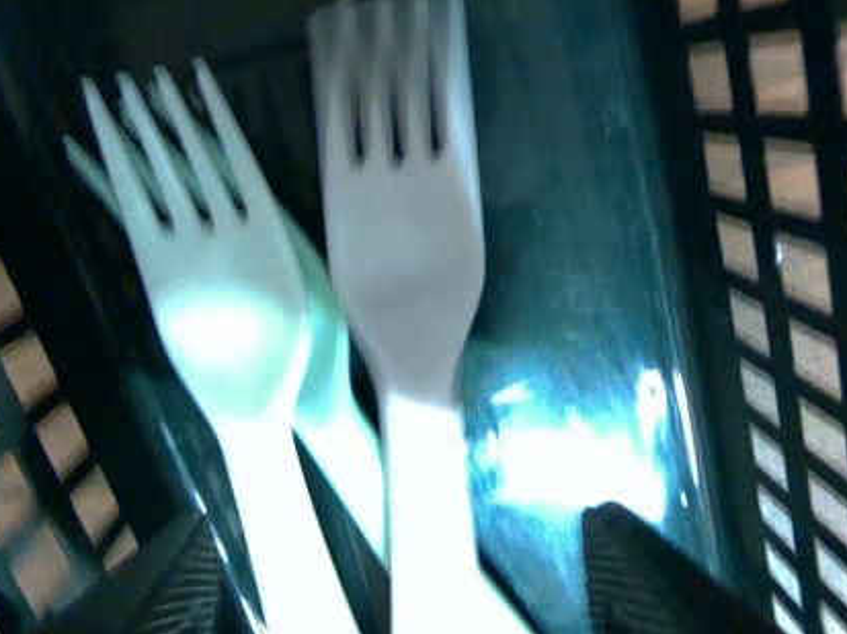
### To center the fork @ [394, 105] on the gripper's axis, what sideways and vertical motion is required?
0.3 cm left, 5.3 cm up

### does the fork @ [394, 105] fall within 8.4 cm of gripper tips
yes

